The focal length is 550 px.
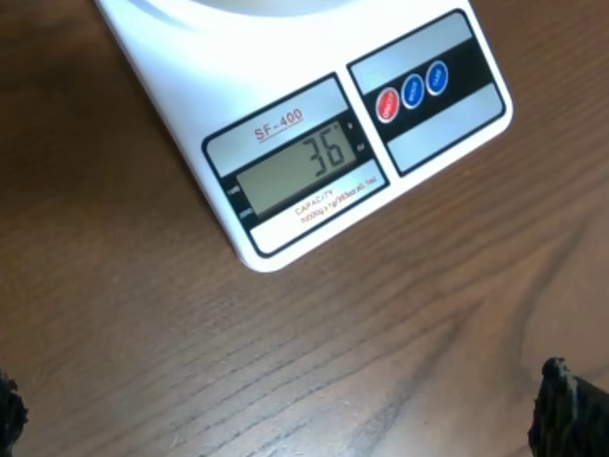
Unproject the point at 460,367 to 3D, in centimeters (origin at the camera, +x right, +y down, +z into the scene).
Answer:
(7.3, 6.5, 26.1)

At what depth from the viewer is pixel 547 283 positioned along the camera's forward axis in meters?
0.279

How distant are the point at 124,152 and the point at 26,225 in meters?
0.049

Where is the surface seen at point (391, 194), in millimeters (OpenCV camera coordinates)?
(38, -15, 244)

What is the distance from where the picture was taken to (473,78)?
10.09 inches

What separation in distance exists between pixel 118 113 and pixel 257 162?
63 millimetres

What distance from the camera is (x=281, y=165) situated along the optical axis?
0.225m

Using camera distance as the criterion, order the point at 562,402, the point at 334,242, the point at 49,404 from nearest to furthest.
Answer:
the point at 562,402
the point at 49,404
the point at 334,242

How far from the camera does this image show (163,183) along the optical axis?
22.8 centimetres

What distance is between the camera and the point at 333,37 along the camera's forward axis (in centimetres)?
23.2

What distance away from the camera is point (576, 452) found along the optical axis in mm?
89

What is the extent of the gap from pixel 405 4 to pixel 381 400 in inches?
7.03

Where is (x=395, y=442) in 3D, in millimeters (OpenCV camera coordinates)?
(40, 96, 249)

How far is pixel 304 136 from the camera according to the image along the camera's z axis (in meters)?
0.228

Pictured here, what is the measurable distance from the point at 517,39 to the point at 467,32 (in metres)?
0.049

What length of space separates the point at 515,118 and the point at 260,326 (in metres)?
0.168

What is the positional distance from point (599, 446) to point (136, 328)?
17.8cm

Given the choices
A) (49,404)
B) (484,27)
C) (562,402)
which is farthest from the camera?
(484,27)

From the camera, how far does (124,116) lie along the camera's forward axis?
0.742ft

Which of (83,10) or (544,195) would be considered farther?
(544,195)

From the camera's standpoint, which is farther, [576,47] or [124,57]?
[576,47]

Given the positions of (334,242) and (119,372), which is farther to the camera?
(334,242)

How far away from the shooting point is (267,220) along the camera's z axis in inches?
8.79
